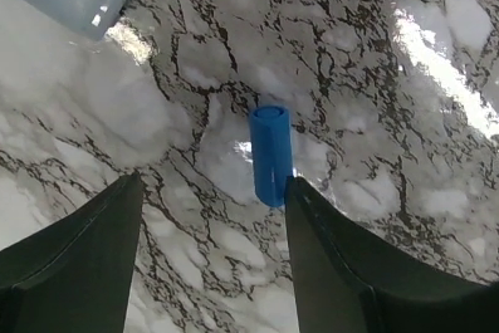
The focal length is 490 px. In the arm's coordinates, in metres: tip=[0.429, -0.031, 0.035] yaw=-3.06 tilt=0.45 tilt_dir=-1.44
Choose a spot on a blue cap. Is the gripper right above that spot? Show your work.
Blue cap: at (270, 121)
Spot straight below the gripper: (215, 165)
Gap right in the picture ≈ 0.018 m
Gap up in the picture ≈ 0.021 m
Picture right, in the arm's axes = (cos(yaw), sin(yaw)) = (cos(-3.06), sin(-3.06)) = (-0.997, -0.082)
Picture up, in the arm's axes = (-sin(yaw), cos(yaw)) = (0.082, -0.997)
Move = gap right * picture right + gap up * picture up = 0.018 * (-0.997, -0.082) + 0.021 * (0.082, -0.997) = (-0.016, -0.022) m
Goal = tip + move = (0.429, -0.031) + (-0.016, -0.022) = (0.413, -0.053) m
Distance to move = sqrt((-0.016)^2 + (-0.022)^2) = 0.027 m
Lined up (within 0.02 m)? 0.027 >= 0.02, so no
